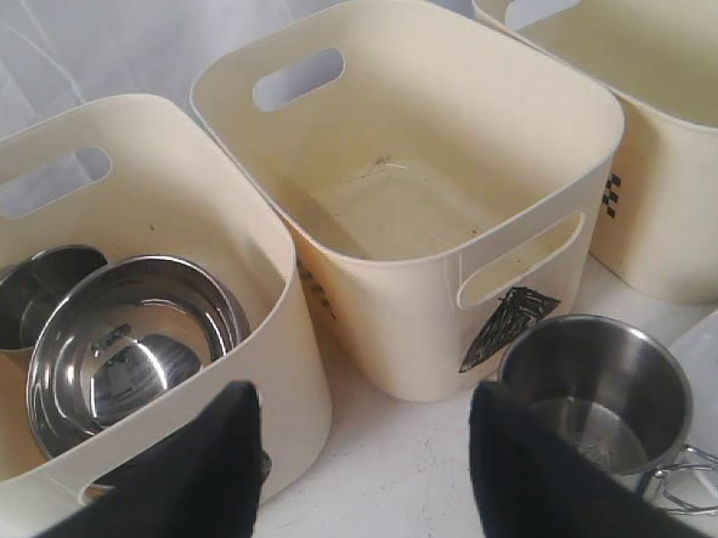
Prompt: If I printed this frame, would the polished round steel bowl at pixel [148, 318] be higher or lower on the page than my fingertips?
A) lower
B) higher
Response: B)

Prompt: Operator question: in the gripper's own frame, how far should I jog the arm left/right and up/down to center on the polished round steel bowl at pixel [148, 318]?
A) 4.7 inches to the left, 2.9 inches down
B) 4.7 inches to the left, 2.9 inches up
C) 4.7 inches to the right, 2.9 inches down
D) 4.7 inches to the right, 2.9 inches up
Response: A)

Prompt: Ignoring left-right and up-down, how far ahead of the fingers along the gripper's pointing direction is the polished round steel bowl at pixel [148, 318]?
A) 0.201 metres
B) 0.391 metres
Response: A)

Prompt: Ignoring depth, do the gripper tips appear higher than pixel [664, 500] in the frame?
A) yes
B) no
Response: A)

